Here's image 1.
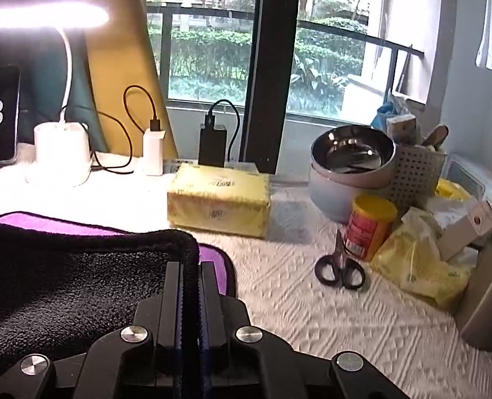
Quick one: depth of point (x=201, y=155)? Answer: 457 mm
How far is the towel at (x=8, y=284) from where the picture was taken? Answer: 112 mm
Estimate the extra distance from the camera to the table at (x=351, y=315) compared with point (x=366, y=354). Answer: 42 mm
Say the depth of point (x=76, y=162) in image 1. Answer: 458 mm
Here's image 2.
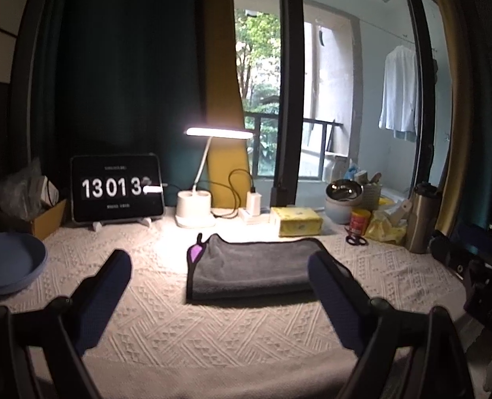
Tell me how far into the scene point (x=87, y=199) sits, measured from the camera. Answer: 513 mm
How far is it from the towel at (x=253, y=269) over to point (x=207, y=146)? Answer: 334 mm
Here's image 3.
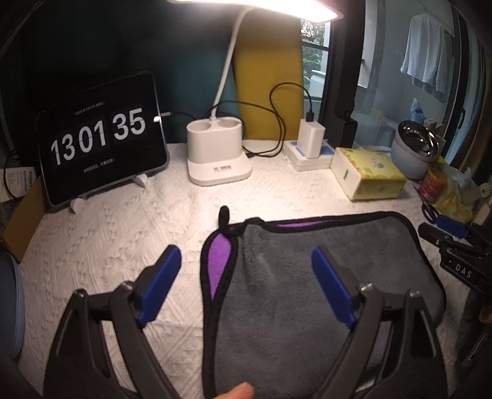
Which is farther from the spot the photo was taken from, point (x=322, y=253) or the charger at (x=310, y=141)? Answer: the charger at (x=310, y=141)
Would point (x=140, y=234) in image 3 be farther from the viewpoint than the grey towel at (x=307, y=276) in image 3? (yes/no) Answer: yes
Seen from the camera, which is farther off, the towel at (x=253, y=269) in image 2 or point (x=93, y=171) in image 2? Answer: point (x=93, y=171) in image 2
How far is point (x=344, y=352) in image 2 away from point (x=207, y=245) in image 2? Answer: 336 mm
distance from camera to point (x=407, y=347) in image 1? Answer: 254 mm
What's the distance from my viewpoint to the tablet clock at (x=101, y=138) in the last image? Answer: 233 mm
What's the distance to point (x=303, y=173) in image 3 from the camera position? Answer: 315 mm
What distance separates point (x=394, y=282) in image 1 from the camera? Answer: 332 mm
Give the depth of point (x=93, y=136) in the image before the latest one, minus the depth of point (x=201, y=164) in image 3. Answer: 258 mm
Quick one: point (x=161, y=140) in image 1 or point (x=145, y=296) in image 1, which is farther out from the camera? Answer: point (x=161, y=140) in image 1
